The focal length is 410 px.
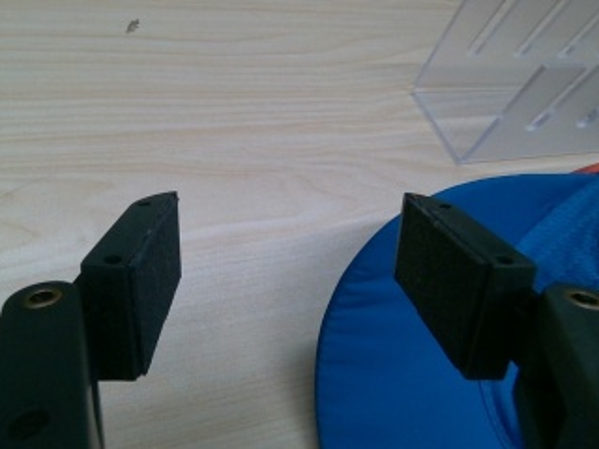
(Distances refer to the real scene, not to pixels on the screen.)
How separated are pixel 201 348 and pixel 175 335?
1.1cm

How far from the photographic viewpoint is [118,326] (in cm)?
7.3

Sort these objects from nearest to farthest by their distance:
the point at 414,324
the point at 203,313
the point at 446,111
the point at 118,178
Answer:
the point at 414,324, the point at 203,313, the point at 118,178, the point at 446,111

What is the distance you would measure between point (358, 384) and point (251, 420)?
0.040m

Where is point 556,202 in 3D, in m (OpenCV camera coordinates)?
(0.102, -0.009, 0.171)

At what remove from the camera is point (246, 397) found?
144 millimetres

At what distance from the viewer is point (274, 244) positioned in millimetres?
182

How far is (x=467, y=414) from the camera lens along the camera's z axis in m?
0.136

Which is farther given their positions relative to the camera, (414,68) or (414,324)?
(414,68)

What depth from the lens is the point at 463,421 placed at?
135 mm

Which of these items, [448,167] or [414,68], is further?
[414,68]

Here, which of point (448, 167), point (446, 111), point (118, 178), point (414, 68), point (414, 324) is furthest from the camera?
point (414, 68)

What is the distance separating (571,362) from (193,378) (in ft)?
0.384

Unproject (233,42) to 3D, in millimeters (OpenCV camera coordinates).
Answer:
(-43, -118, 258)

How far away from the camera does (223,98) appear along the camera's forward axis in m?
0.226

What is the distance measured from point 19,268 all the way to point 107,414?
0.215 feet

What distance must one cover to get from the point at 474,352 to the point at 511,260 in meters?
0.018

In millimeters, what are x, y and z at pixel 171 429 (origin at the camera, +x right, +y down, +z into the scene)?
(-43, 68, 131)

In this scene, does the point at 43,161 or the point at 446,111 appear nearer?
the point at 43,161

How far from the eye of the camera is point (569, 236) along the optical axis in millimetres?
175

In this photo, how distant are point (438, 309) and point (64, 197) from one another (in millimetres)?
155

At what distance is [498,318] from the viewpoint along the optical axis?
77 millimetres

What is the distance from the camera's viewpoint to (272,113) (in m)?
0.230
